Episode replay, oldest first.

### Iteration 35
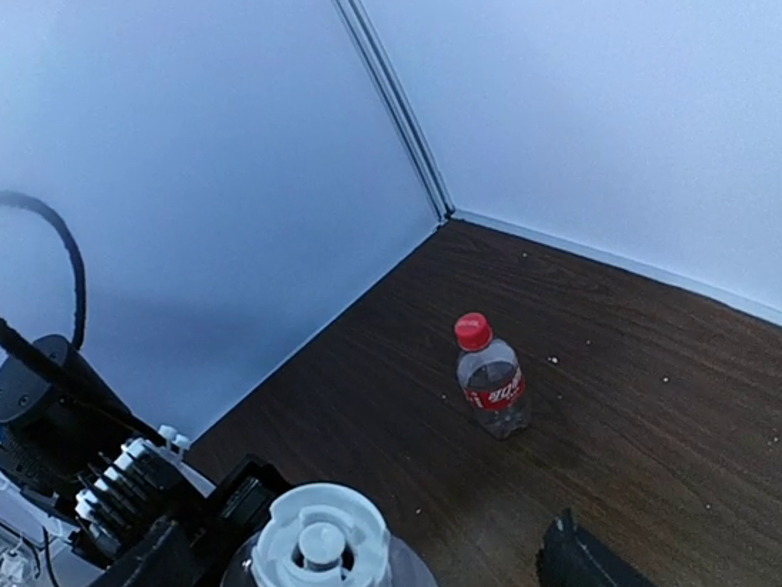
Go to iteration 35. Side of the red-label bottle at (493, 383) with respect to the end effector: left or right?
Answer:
right

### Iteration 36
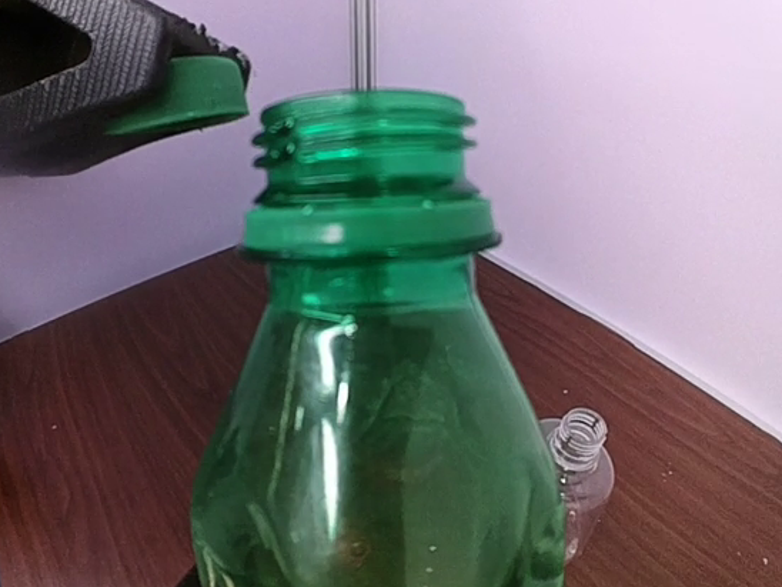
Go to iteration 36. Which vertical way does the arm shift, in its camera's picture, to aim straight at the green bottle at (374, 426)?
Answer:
up
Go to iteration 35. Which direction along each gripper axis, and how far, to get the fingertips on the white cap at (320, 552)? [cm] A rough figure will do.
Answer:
1cm left, 0cm up, 0cm back
